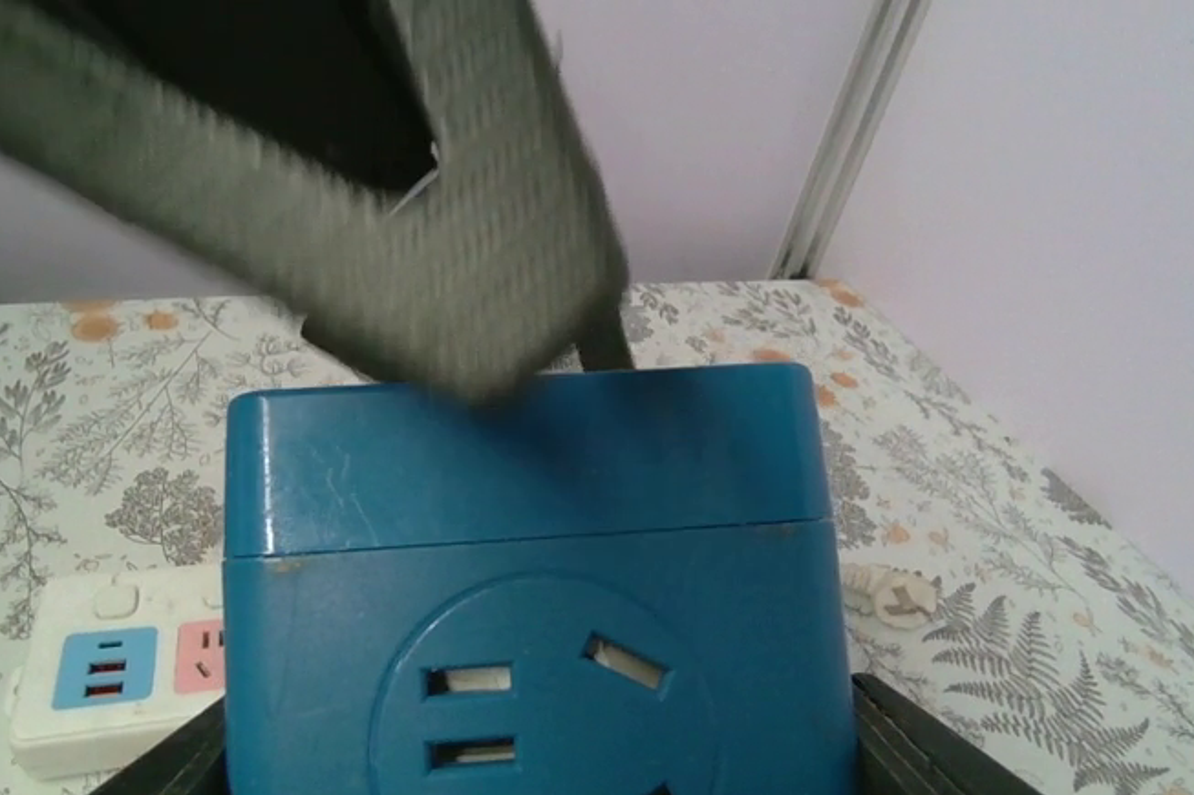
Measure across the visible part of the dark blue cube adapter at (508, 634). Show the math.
Real span ≈ 5.7 cm
Edges: (229, 649), (842, 618)
Span in the image = √((842 − 229)² + (649 − 618)²) = 614 px
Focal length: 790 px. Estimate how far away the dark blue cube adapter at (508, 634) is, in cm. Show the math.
Distance from the camera = focal length × real span / span in the image = 790 × 5.7 / 614 = 7.3 cm
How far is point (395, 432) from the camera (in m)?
0.072
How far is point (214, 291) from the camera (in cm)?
59.6
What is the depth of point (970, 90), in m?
0.594
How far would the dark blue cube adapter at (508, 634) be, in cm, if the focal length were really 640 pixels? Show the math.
Distance from the camera = focal length × real span / span in the image = 640 × 5.7 / 614 = 5.9 cm
